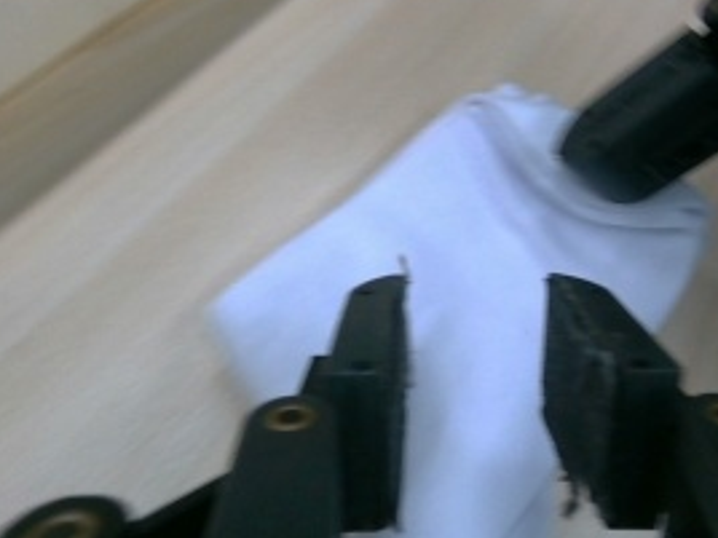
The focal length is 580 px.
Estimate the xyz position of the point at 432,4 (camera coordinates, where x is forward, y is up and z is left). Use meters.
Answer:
(0.223, 0.102, -0.029)

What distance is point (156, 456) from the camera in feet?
0.470

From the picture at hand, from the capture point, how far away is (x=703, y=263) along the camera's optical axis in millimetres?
186

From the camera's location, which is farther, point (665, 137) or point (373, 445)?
point (665, 137)

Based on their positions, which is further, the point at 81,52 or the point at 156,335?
the point at 81,52

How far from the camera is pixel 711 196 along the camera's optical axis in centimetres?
19.9

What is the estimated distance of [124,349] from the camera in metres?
0.153

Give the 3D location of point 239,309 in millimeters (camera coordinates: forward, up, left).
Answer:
(158, -11, 31)

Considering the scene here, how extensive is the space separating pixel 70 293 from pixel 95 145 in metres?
0.046

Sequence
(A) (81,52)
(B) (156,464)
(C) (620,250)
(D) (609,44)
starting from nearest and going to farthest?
(B) (156,464)
(C) (620,250)
(A) (81,52)
(D) (609,44)

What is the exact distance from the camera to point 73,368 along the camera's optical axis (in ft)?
0.492

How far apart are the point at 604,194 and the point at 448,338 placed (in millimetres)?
54

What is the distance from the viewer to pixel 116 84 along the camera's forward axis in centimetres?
18.7

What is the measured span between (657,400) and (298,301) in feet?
0.355

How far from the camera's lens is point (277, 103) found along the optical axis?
19.2cm

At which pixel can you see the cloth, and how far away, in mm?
(464,212), 170 mm

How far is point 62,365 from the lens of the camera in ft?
0.492
